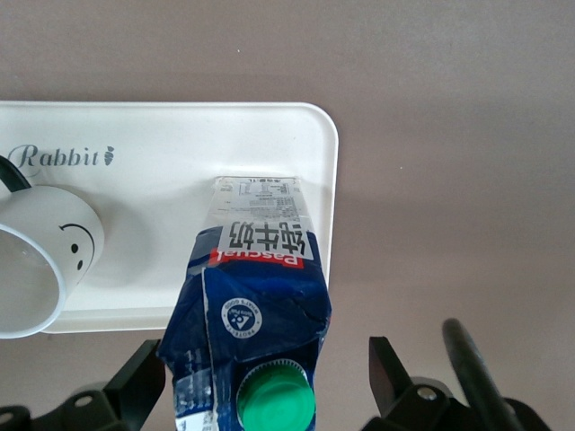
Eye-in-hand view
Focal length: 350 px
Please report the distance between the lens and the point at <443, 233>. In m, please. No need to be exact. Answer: About 0.36m from the camera.
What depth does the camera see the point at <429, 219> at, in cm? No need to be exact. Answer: Its depth is about 35cm.
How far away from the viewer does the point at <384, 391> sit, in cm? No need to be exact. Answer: Depth: 12cm.
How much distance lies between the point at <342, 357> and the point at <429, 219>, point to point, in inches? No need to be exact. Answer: approx 8in
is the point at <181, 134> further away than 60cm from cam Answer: Nope
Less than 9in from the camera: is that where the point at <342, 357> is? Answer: Nope
